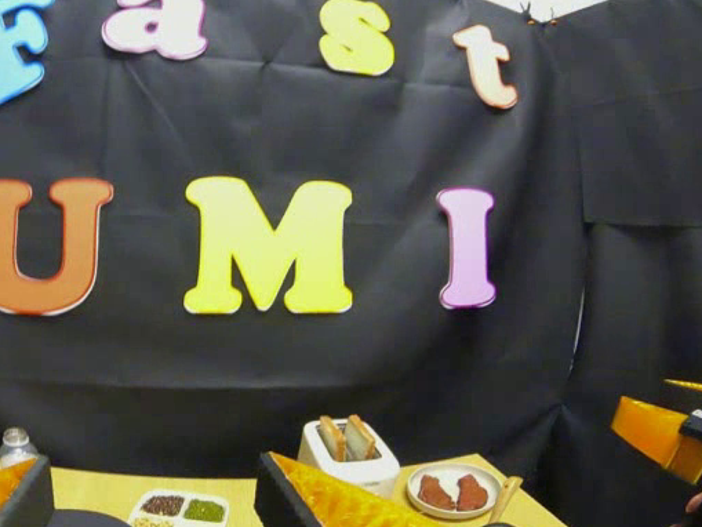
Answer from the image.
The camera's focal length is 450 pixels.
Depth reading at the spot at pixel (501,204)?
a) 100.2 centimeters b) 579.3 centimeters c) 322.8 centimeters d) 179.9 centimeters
a
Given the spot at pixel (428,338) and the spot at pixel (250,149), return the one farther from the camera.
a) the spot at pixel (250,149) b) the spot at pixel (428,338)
b
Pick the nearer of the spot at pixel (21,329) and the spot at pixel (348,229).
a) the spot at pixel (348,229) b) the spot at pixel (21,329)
b
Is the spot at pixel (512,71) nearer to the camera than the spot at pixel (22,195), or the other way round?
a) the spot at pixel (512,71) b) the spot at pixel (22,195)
b
